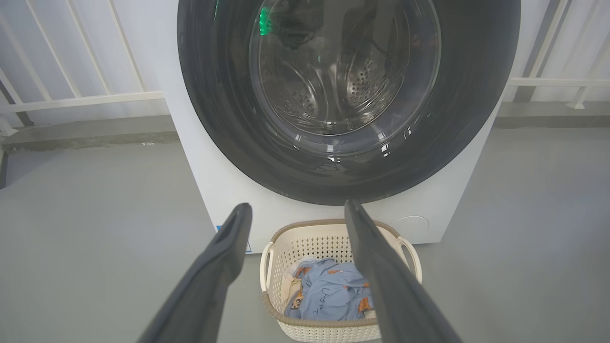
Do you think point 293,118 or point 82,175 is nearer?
point 293,118

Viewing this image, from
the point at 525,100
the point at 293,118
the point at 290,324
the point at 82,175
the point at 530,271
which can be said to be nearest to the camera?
the point at 290,324

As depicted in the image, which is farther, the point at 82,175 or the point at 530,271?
the point at 82,175

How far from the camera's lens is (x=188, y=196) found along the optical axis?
873 millimetres

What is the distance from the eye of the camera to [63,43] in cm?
102.1

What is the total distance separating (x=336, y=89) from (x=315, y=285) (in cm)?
39.3

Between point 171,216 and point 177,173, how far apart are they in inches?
11.44

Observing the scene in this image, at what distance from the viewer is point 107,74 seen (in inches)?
44.19

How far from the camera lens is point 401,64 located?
41.8 cm

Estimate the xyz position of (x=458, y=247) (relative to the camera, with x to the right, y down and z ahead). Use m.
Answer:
(0.423, 0.220, 0.638)

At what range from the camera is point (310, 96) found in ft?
1.48

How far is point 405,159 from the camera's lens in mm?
430

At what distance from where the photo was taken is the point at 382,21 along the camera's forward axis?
372 millimetres

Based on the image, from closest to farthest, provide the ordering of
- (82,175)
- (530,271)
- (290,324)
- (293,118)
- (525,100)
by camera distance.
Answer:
(290,324)
(293,118)
(530,271)
(82,175)
(525,100)

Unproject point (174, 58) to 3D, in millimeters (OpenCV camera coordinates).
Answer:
(-201, -168, 362)

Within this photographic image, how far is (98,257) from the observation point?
0.66 meters

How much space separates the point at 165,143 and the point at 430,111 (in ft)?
4.30

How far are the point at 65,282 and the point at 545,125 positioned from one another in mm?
2145

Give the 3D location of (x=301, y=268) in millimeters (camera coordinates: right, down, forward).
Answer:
(-4, 245, 566)

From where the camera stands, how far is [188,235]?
0.71m

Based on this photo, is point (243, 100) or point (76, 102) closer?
point (243, 100)

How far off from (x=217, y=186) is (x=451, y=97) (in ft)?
1.51

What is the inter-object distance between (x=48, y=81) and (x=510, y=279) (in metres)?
1.98
